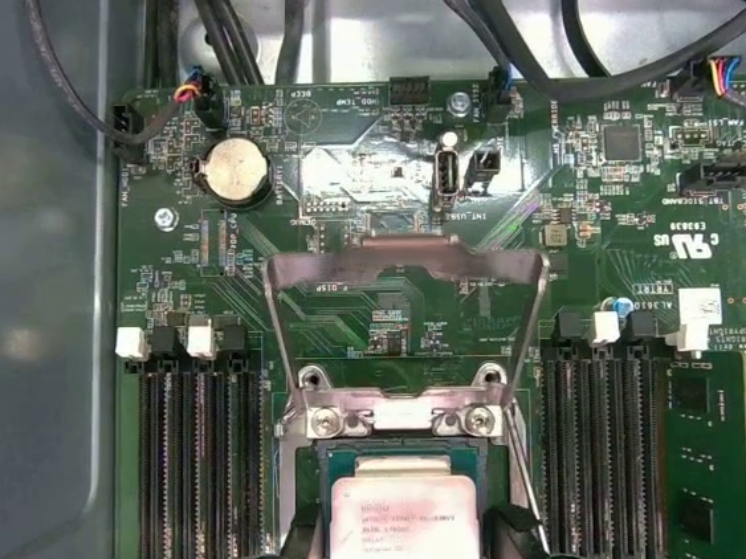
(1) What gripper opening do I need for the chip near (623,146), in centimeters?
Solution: Around 1.1 centimeters, I'd say.
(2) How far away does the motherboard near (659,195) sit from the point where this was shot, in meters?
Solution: That's 0.166 meters.
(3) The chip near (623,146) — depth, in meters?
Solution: The camera is 0.167 meters from the chip near (623,146).
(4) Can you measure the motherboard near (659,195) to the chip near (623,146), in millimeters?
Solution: 19 millimeters or so.
